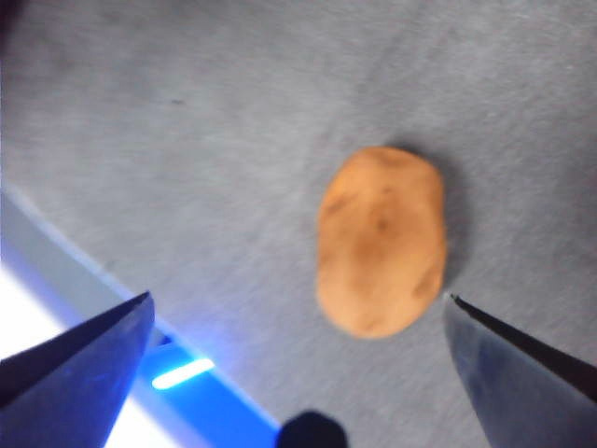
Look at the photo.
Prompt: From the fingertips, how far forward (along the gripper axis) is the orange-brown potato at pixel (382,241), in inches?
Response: 2.2

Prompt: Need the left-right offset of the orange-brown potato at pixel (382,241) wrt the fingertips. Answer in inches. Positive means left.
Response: -1.4

